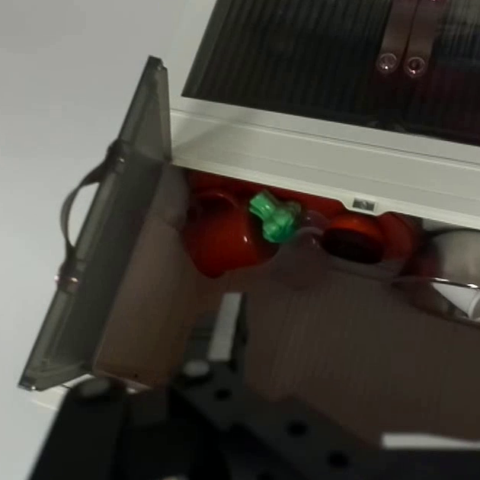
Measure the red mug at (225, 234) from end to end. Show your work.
True span ≈ 9.7 cm
Edges: (203, 190), (241, 266)
Span in pixels = √((241 − 203)² + (266 − 190)²) = 85 px
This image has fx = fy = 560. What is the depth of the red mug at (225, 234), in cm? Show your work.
Distance from the camera = focal length × true span / span in pixels = 560 × 9.7 / 85 = 63.9 cm
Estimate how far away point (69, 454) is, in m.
0.09
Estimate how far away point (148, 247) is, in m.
0.56
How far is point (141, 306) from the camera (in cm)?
56.9
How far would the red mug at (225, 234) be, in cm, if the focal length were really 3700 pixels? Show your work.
Distance from the camera = focal length × true span / span in pixels = 3700 × 9.7 / 85 = 422.2 cm
